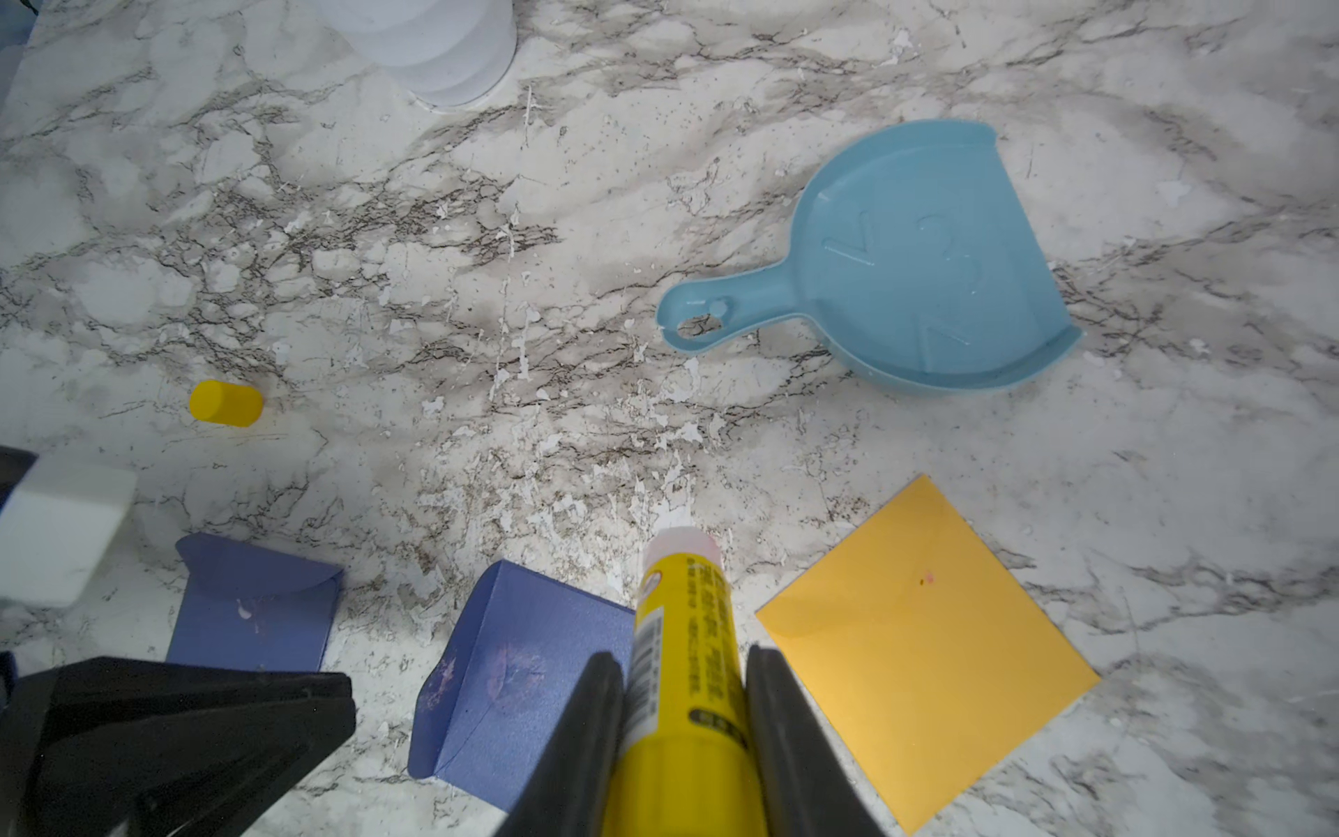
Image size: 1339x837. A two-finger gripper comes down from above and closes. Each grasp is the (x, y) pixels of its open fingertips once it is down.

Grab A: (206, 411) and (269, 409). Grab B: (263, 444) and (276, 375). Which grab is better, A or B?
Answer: A

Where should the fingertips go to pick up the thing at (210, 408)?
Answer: [[225, 443], [249, 372]]

